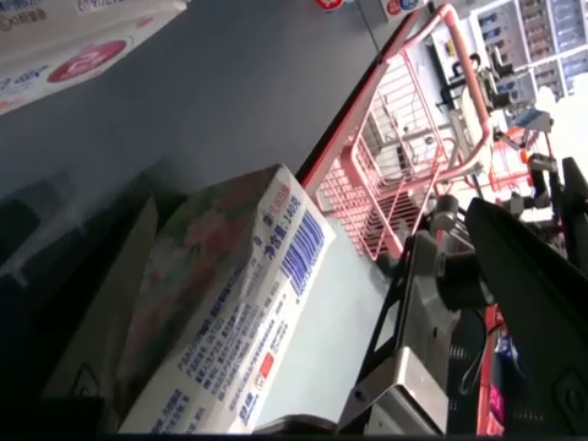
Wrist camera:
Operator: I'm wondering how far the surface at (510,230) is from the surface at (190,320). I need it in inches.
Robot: 3.6in
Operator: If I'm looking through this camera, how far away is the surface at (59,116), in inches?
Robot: 5.6in
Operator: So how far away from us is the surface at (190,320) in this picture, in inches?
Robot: 4.5in
